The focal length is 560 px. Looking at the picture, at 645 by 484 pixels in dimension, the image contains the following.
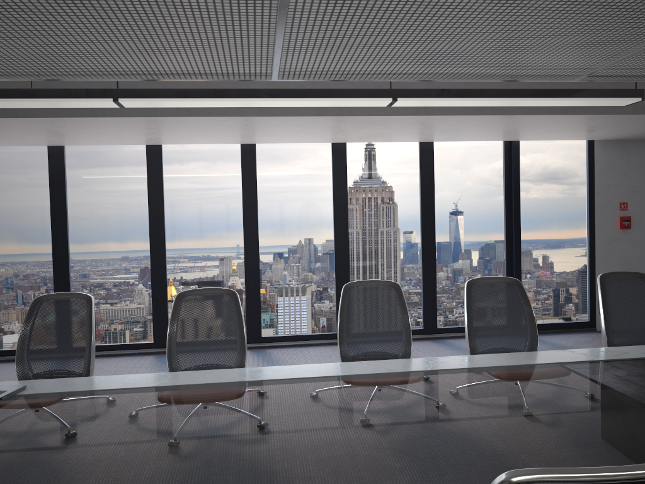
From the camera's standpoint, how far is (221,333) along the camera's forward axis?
345cm

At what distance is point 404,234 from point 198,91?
13.0 ft

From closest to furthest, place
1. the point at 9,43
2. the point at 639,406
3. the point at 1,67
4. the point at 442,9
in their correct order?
1. the point at 442,9
2. the point at 9,43
3. the point at 639,406
4. the point at 1,67

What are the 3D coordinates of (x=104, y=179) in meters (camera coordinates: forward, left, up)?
(6.82, 2.66, 0.76)

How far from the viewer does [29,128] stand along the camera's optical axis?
5.35 meters

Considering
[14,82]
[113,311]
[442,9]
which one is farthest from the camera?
[113,311]

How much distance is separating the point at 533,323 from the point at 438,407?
5.00ft

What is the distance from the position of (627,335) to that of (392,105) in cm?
232

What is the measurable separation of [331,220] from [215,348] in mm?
3920

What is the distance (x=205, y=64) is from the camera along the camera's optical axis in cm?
260

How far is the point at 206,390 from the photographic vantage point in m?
2.78

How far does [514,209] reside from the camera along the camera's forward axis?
7360mm

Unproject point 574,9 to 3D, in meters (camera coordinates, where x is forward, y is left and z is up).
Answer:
(2.02, -0.91, 0.84)

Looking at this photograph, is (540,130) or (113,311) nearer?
(540,130)

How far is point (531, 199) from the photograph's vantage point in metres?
7.40

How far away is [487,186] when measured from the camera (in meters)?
7.38

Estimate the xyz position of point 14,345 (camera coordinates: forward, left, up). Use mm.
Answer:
(6761, 3724, -1254)

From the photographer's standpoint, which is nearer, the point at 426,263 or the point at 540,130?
the point at 540,130

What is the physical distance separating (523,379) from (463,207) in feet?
15.6

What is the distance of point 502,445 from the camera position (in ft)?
6.61

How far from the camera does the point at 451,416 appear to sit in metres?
2.32

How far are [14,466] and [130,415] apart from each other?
0.54 m
